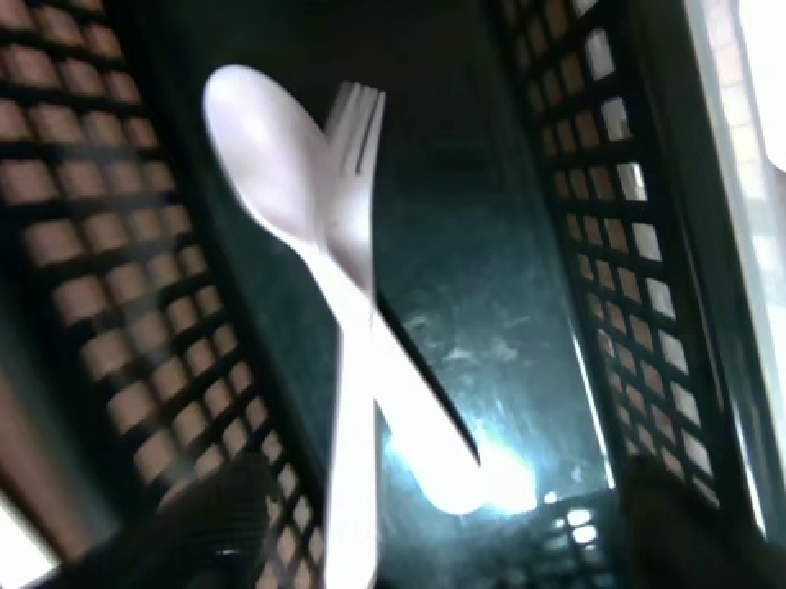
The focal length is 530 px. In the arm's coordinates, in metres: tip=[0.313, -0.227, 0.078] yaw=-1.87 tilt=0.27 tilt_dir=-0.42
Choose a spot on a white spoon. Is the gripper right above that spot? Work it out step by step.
White spoon: pixel (264, 133)
Going straight down, the gripper lands at: (426, 351)
Error right in the picture ≈ -0.048 m
Error up in the picture ≈ 0.069 m
Picture right, in the arm's axes = (cos(yaw), sin(yaw)) = (cos(-1.87), sin(-1.87)) = (-0.295, -0.956)
Picture up, in the arm's axes = (-sin(yaw), cos(yaw)) = (0.956, -0.295)
Move = error right × picture right + error up × picture up = -0.048 × (-0.295, -0.956) + 0.069 × (0.956, -0.295) = (0.080, 0.026) m
Goal = tip + move = (0.313, -0.227) + (0.080, 0.026) = (0.393, -0.201) m
Distance to move = √(0.080² + 0.026²) = 0.084 m
Lined up (within 0.02 m)? 0.084 ≥ 0.02, so no
